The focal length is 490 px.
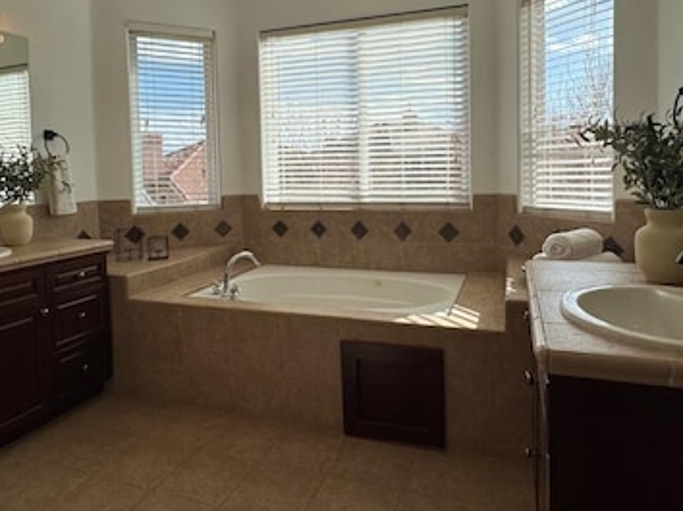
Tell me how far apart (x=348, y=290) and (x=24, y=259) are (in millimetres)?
1938

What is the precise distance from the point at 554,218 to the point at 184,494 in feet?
7.64

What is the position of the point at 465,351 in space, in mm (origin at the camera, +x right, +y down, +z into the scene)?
(561, 417, 2309)

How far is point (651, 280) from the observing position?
68.1 inches

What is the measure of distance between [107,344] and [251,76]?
2101 mm

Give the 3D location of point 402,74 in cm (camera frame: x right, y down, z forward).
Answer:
(42, -127, 327)

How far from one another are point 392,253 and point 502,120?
1147 mm

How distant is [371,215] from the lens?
3480 mm

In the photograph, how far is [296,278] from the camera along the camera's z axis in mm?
3528

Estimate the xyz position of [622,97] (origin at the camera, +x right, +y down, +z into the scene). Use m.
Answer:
(1.39, -0.79, 2.37)

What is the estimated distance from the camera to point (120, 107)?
3.33m

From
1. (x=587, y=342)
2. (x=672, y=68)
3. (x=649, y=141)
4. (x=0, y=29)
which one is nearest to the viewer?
(x=587, y=342)

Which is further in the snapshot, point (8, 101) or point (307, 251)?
point (307, 251)

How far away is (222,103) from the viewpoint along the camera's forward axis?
3.60 m

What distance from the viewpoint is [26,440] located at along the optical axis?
8.16 ft

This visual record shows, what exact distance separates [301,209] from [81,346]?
1658 mm

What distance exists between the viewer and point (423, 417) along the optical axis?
2.41 meters

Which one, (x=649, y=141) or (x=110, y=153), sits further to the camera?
(x=110, y=153)

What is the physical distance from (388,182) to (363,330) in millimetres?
1345

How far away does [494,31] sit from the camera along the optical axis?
9.91ft

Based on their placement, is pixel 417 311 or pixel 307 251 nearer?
pixel 417 311

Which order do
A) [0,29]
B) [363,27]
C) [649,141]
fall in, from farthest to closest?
[363,27]
[0,29]
[649,141]

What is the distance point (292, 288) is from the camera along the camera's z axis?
353cm
